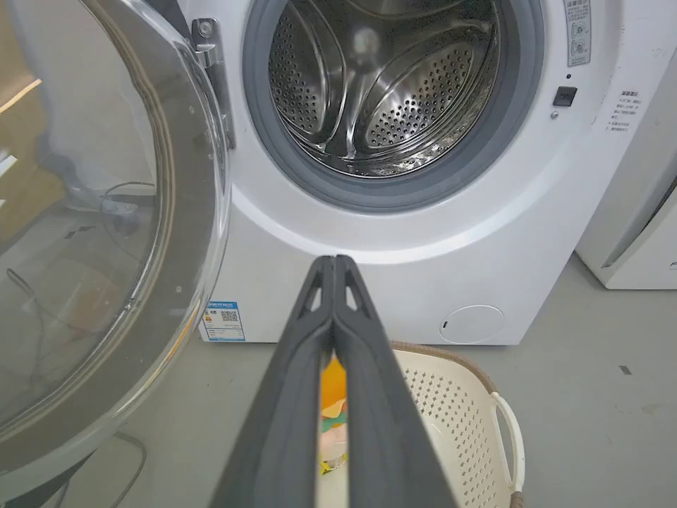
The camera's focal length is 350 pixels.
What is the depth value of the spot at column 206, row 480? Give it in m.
About 0.499 m.
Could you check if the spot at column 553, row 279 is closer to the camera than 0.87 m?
yep
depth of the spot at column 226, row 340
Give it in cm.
Its depth is about 64.4 cm.
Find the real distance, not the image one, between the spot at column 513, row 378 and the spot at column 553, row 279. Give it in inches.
8.3 in
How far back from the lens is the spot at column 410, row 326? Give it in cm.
About 61.8 cm.
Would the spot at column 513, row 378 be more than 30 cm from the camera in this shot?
yep
